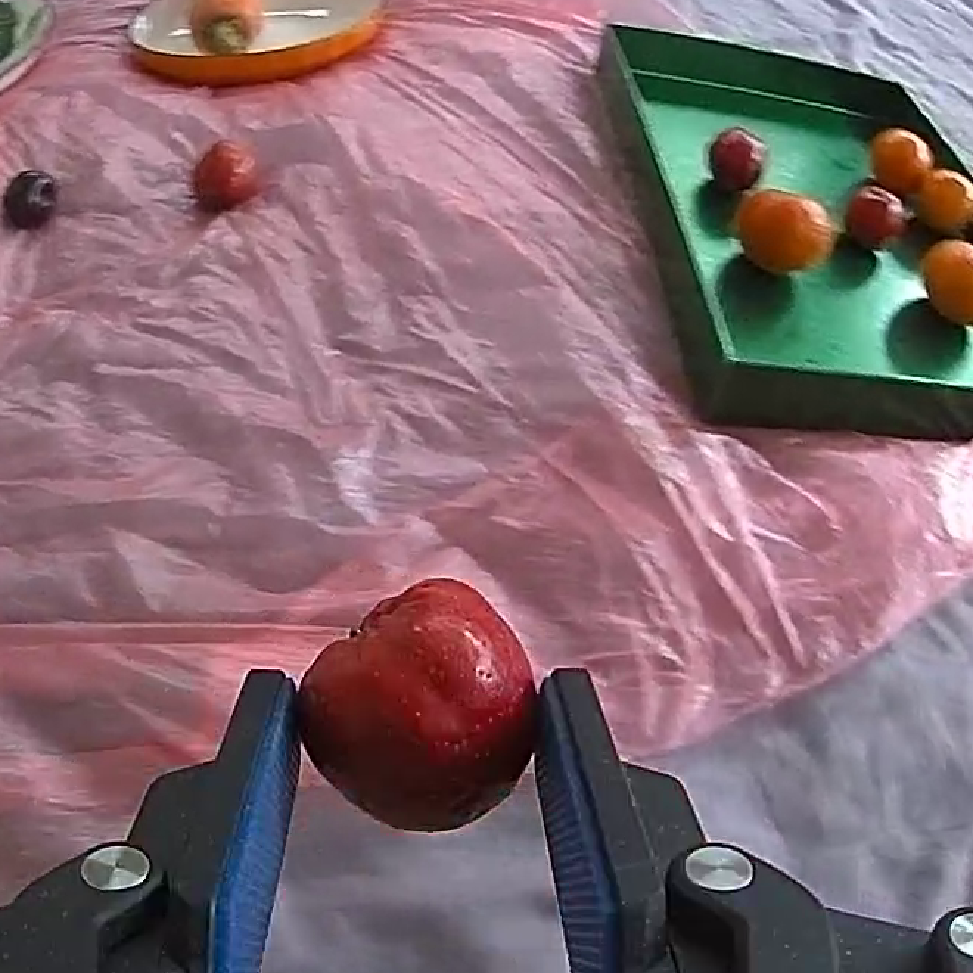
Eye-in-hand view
**Question:** To stack the carrot seen at (227, 3) on top of the red apple seen at (416, 715), which way across the picture must the carrot seen at (227, 3) be moved, left or right?
**Answer:** right

**Question:** If paper is unrolled rightward across the image from beyond both, which of the carrot seen at (227, 3) or the red apple seen at (416, 715) vanishes under it second?
**Answer:** the red apple

**Question:** Sweeping a ruler's edge bottom-to-top across the picture, which object does it meet first, the carrot seen at (227, 3) or the red apple seen at (416, 715)?
**Answer:** the red apple

